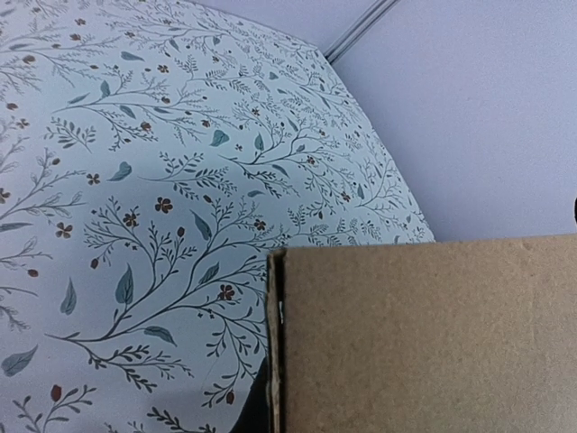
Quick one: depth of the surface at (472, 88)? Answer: The range from the camera to the surface at (472, 88) is 22.0 inches.
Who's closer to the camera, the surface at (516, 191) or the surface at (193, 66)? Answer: Of the surface at (516, 191) and the surface at (193, 66), the lower depth value goes to the surface at (193, 66).
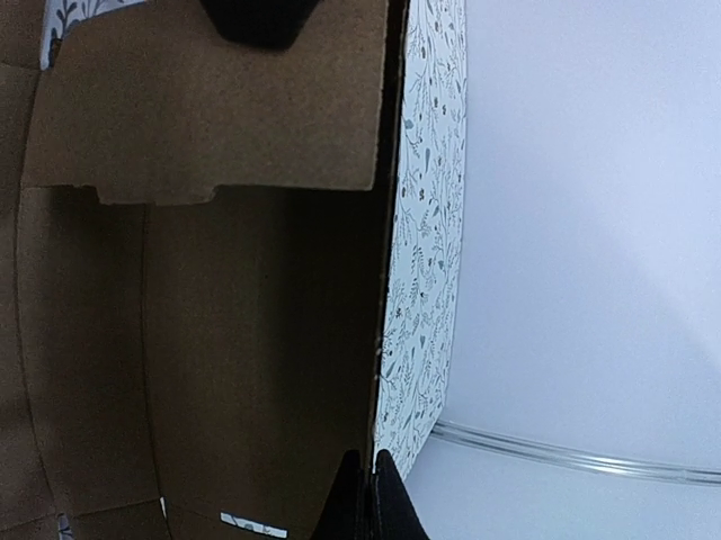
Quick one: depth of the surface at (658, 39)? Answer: The range from the camera to the surface at (658, 39) is 16.3 inches.
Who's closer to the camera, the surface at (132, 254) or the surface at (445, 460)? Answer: Of the surface at (132, 254) and the surface at (445, 460), the lower depth value goes to the surface at (132, 254).
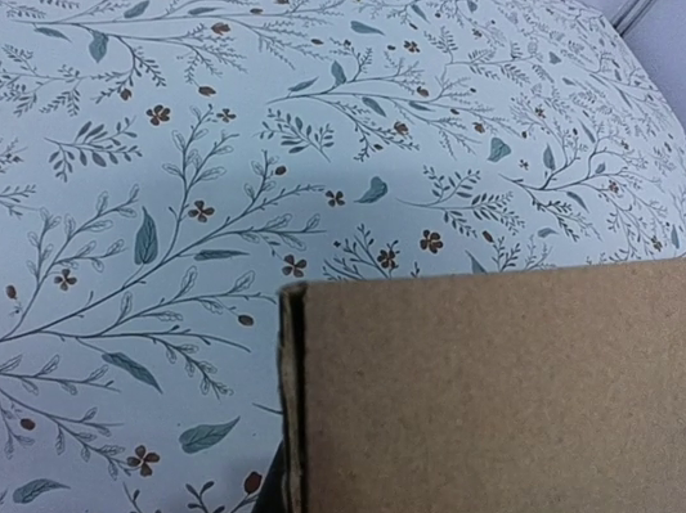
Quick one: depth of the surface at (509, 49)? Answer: The range from the camera to the surface at (509, 49) is 16.7 inches.
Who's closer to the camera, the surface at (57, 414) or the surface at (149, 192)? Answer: Of the surface at (57, 414) and the surface at (149, 192), the lower depth value goes to the surface at (57, 414).
